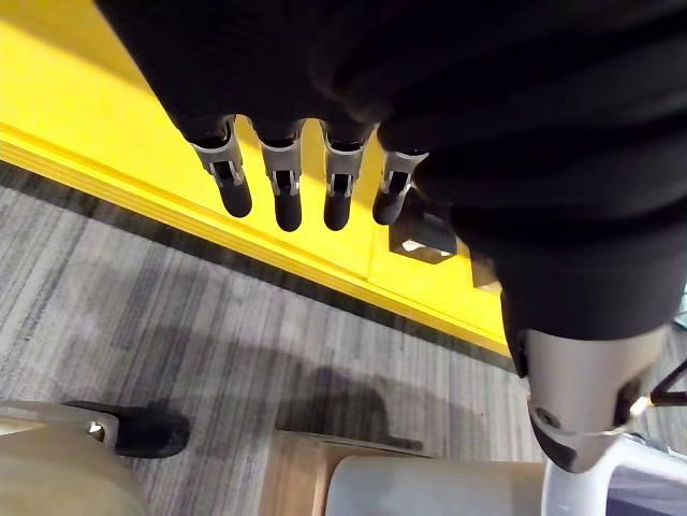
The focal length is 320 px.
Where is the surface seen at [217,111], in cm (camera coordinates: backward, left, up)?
(-8.1, 3.3, 3.9)

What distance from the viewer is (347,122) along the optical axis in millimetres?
91

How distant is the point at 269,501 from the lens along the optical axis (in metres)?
0.536

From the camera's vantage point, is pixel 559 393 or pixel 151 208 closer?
pixel 559 393

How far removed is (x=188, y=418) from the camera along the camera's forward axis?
52.0 centimetres

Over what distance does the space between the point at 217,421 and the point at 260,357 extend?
121 mm

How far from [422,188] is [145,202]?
0.435 metres

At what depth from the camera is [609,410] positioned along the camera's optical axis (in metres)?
0.084

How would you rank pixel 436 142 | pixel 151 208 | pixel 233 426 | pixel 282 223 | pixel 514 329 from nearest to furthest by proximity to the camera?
pixel 436 142, pixel 514 329, pixel 282 223, pixel 151 208, pixel 233 426

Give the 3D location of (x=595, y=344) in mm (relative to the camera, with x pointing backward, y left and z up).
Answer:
(-70, -53, -16)

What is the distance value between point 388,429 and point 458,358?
280 millimetres

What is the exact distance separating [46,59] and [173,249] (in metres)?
0.301

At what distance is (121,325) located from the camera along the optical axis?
514 mm

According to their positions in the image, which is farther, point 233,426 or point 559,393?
point 233,426

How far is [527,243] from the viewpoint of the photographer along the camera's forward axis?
0.062m

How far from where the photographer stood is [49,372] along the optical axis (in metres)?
0.455

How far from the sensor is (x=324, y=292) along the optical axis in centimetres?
71.0

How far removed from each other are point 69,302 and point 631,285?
0.644 metres

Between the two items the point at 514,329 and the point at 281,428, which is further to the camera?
the point at 281,428

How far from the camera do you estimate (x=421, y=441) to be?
720 millimetres

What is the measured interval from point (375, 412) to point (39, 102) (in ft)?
2.315

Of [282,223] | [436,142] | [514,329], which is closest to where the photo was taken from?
[436,142]

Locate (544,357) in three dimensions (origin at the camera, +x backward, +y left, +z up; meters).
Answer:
(-0.081, -0.048, -0.022)
